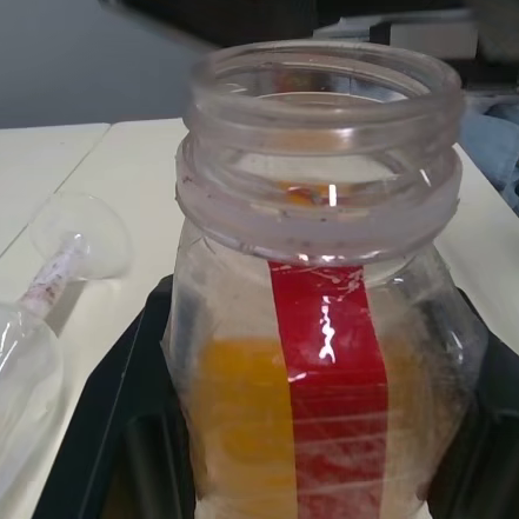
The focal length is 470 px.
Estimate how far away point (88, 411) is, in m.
0.060
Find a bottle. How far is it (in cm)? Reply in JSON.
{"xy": [317, 386], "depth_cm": 5.7}
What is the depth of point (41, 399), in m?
0.234
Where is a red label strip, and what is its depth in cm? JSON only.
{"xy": [330, 345], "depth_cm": 5.9}
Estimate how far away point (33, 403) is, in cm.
23.5
